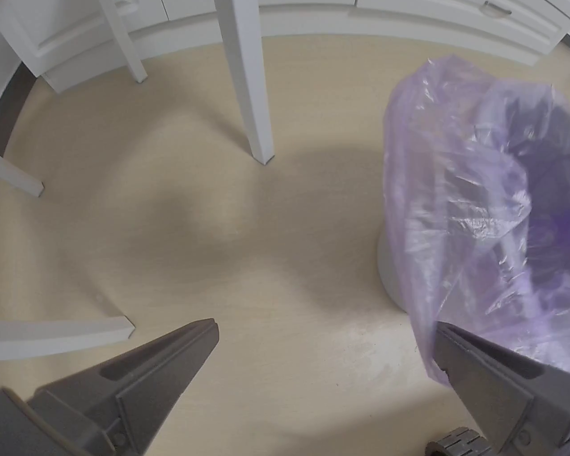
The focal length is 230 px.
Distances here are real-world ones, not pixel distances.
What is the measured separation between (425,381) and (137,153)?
0.59 m

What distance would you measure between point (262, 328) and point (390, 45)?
670mm

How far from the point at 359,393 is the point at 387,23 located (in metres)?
0.75

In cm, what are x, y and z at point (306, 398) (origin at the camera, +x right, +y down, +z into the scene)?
(2.1, 22.5, 26.8)

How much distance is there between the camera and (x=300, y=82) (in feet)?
1.32

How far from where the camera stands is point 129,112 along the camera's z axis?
401mm

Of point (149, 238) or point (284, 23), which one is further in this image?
point (284, 23)

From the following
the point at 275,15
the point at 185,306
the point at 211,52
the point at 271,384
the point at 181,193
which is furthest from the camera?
the point at 211,52

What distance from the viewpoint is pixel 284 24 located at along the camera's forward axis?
0.41 metres

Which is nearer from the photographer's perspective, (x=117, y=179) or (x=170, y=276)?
(x=170, y=276)

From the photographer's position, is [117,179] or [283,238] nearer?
[283,238]

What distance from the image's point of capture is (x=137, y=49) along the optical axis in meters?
0.41

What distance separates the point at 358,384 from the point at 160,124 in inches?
20.89

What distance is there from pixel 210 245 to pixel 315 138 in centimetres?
23.6

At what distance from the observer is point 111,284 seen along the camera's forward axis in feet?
1.04

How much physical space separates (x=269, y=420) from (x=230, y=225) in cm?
27.3

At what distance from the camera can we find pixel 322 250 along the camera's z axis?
0.32m

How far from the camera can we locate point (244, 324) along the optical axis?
0.978 ft

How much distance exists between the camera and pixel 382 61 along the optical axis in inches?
16.53

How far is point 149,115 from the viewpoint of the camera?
396mm

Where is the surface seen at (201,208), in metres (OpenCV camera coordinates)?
(-0.126, -0.028, 0.342)

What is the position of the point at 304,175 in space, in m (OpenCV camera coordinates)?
(0.028, -0.081, 0.350)

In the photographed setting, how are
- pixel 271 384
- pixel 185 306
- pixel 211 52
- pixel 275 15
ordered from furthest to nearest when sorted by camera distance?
pixel 211 52, pixel 275 15, pixel 185 306, pixel 271 384
